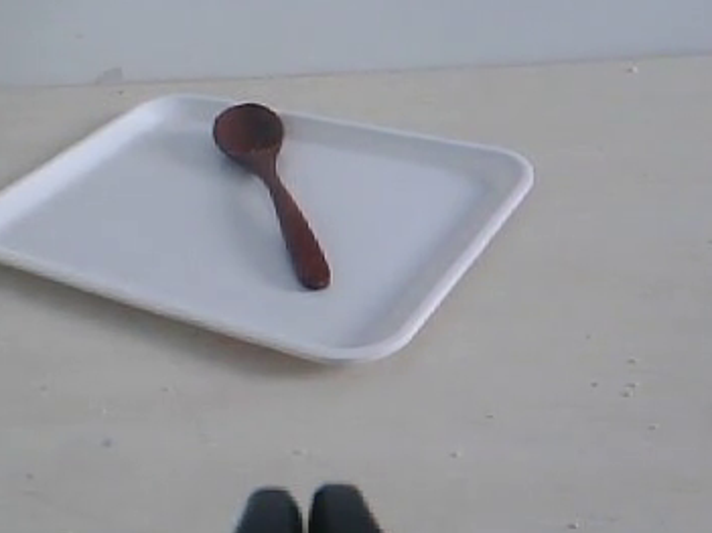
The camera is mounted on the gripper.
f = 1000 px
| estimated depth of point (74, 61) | 27 in |
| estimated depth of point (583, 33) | 26 in |
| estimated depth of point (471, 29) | 26 in |
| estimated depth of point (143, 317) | 18 in |
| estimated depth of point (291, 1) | 26 in |
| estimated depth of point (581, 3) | 25 in |
